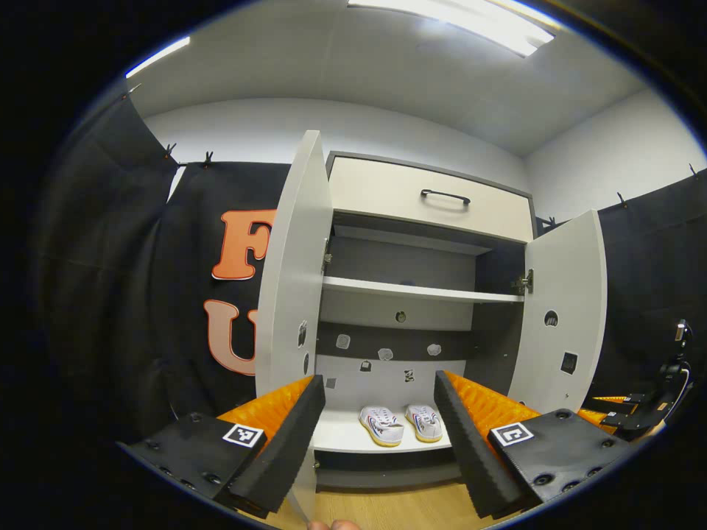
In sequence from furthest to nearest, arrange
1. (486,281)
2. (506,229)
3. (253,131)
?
(253,131) > (486,281) > (506,229)

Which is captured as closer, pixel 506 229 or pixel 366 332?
pixel 506 229

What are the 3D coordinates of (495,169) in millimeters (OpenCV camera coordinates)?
(944, -752, 1271)

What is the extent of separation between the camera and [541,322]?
360mm

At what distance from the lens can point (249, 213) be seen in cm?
76.6

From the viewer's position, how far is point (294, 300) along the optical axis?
238 millimetres

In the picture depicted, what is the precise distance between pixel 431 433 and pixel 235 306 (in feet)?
2.364

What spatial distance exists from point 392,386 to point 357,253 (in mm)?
503

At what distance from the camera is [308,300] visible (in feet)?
1.043

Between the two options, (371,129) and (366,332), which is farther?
(371,129)

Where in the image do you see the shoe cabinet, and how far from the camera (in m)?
(424, 202), 0.440 m

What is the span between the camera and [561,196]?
1032mm

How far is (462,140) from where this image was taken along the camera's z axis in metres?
1.268

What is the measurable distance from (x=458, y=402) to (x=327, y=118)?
150.3 centimetres

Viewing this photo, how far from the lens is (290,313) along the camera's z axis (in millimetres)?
226

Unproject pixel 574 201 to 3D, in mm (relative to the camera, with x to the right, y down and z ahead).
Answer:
(1347, -467, 917)

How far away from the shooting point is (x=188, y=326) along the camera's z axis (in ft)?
2.263

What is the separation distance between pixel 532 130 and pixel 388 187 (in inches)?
66.55
